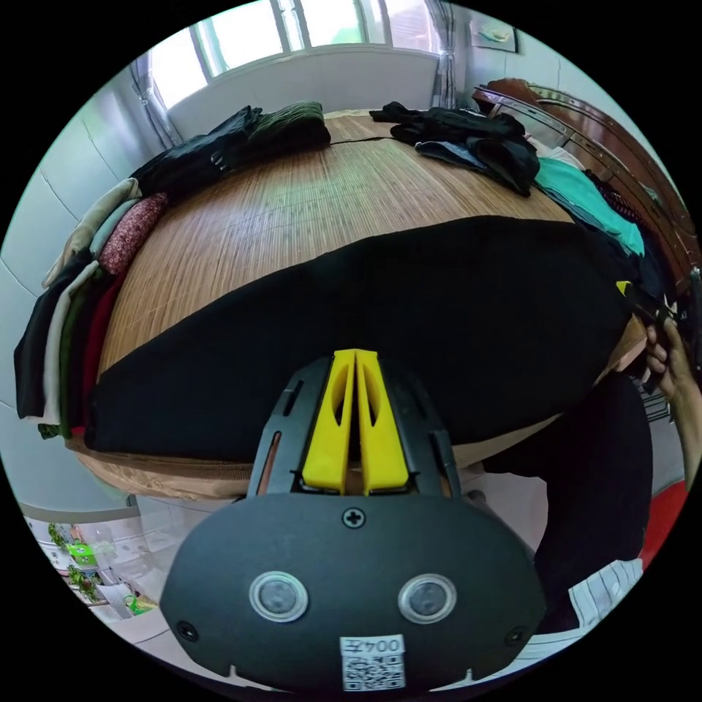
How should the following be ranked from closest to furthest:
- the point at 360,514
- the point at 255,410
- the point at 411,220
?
1. the point at 360,514
2. the point at 255,410
3. the point at 411,220

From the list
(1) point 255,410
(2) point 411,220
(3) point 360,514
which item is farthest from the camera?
(2) point 411,220

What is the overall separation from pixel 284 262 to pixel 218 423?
195 millimetres

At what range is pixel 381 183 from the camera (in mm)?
291

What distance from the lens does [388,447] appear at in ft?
0.238

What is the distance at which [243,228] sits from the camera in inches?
10.94

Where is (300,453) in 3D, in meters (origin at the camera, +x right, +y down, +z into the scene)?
(-0.020, 0.034, 0.069)

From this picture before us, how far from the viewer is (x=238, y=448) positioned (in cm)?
14.4

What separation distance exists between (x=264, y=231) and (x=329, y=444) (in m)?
0.324

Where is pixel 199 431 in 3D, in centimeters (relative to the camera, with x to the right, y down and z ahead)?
(-14.0, 6.6, 15.0)

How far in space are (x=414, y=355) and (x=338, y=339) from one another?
6.0cm

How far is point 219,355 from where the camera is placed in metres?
0.170

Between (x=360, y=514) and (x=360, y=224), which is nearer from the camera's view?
(x=360, y=514)

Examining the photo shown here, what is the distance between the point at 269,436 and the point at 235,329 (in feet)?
0.467

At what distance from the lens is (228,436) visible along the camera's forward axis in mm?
147

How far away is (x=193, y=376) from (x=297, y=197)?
0.334 metres

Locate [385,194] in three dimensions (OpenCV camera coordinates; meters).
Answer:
(0.052, -0.271, 0.275)

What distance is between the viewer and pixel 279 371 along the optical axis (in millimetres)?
160

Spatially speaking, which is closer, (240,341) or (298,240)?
(240,341)

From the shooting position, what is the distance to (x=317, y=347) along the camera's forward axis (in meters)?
0.162

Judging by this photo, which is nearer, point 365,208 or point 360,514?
point 360,514

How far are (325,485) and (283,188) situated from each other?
1.581ft

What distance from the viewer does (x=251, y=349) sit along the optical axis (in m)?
0.169
